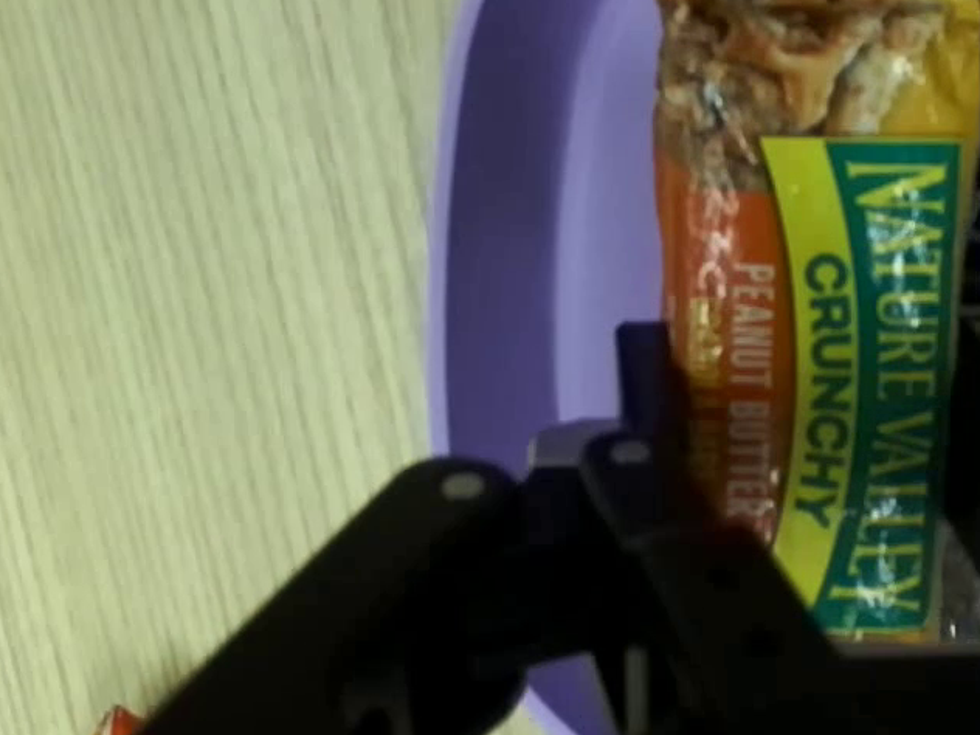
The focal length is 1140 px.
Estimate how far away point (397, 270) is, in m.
0.224
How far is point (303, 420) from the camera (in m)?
0.234
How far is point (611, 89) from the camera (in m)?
0.210
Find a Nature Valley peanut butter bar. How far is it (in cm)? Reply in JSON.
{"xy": [822, 61], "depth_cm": 14.0}
